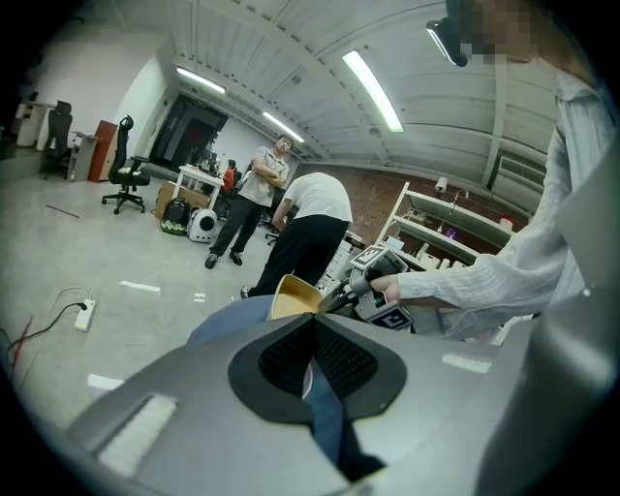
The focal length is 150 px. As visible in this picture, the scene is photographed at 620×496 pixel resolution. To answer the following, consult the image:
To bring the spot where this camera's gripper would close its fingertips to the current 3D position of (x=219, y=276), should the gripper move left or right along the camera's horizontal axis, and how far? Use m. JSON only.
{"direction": "left", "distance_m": 0.894}

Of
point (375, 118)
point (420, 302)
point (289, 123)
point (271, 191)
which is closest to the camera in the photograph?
point (420, 302)

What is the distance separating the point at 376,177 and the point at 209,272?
10.889 ft

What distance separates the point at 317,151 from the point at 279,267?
4.04m

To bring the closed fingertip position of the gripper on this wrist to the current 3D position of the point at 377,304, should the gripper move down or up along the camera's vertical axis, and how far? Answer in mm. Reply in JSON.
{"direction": "down", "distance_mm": 35}

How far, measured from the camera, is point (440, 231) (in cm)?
158.9

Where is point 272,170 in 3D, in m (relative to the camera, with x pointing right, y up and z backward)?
(-0.406, 0.730, -1.336)

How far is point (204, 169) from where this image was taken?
6.672ft

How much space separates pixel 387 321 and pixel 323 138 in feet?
13.79

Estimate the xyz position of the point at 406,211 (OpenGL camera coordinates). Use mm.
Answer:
(1622, 578, -2297)

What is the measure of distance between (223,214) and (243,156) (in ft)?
8.13

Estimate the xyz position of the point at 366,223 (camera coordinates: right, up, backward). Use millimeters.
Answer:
(1053, 425, -2816)

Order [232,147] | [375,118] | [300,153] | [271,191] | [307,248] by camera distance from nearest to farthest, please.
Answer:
[307,248] < [271,191] < [375,118] < [232,147] < [300,153]

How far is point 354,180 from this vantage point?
3244mm

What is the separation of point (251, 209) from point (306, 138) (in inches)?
125.38

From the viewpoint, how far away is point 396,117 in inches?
50.62

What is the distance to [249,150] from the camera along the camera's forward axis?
12.820ft

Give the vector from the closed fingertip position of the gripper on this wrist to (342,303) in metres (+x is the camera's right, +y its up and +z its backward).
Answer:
(0.044, -0.055, -0.145)

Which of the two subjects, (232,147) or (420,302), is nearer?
(420,302)

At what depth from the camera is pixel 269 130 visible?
3.71 metres

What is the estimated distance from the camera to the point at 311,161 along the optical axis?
449.0cm

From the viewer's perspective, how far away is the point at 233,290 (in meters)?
1.18

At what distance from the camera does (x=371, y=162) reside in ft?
9.65

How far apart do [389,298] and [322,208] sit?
67.4 centimetres

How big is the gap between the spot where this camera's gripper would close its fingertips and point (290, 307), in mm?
227

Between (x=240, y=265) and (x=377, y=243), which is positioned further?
(x=377, y=243)
